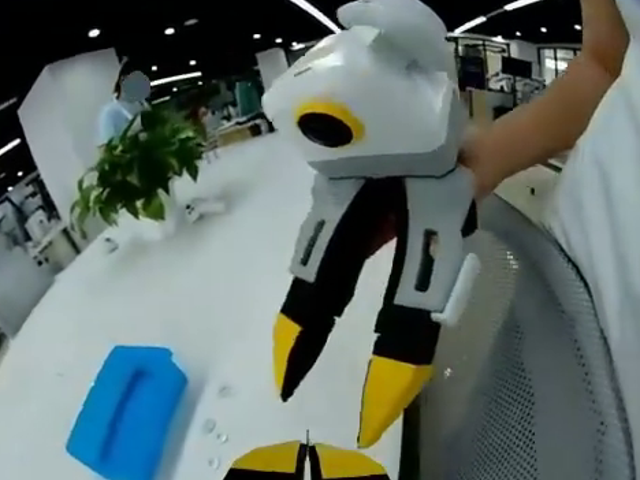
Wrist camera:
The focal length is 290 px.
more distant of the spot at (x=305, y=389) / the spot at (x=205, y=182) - The spot at (x=205, y=182).
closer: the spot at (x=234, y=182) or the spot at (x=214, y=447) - The spot at (x=214, y=447).
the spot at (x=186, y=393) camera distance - 28 cm.
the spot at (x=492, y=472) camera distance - 15 cm.
